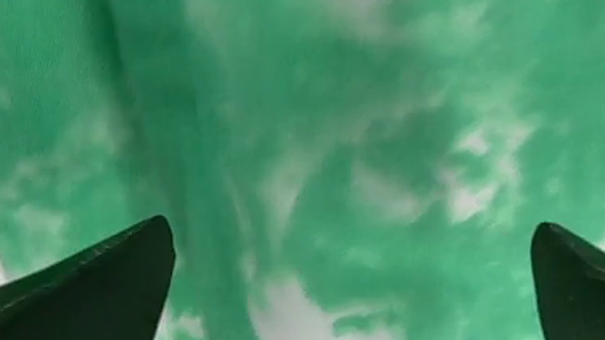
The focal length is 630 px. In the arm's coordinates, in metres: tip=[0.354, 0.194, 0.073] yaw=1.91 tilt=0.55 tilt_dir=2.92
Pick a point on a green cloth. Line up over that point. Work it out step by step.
Green cloth: at (377, 94)
Where the gripper would land: (301, 150)
Gap right in the picture ≈ 0.024 m
Gap up in the picture ≈ 0.016 m
Picture right, in the arm's axes = (cos(yaw), sin(yaw)) = (cos(1.91), sin(1.91)) = (-0.333, 0.943)
Picture up, in the arm's axes = (-sin(yaw), cos(yaw)) = (-0.943, -0.333)
Move = gap right · picture right + gap up · picture up = 0.024 · (-0.333, 0.943) + 0.016 · (-0.943, -0.333) = (-0.023, 0.017) m
New position = tip + move = (0.354, 0.194) + (-0.023, 0.017) = (0.331, 0.211) m
Distance to move = √((-0.023)² + 0.017²) = 0.029 m
Lined up before moving (within 0.02 m)? 0.029 ≥ 0.02, so no
